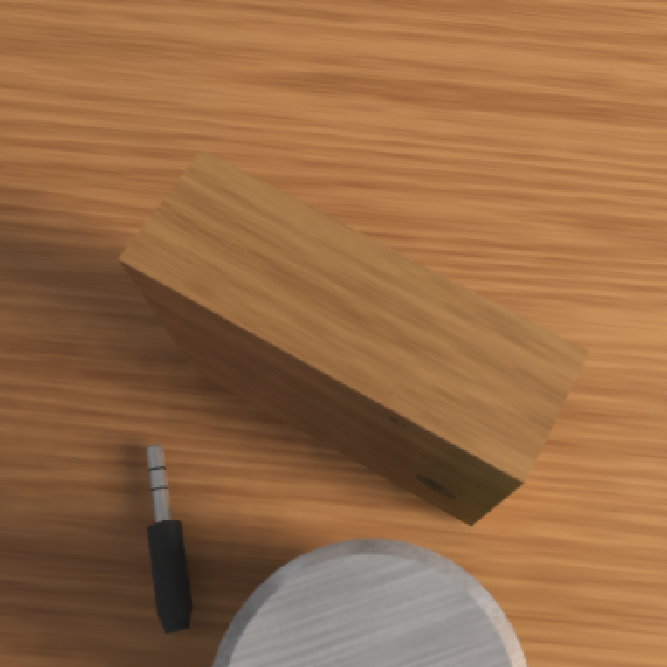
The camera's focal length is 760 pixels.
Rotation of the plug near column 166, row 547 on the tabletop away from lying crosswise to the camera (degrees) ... 79
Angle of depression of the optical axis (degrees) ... 69
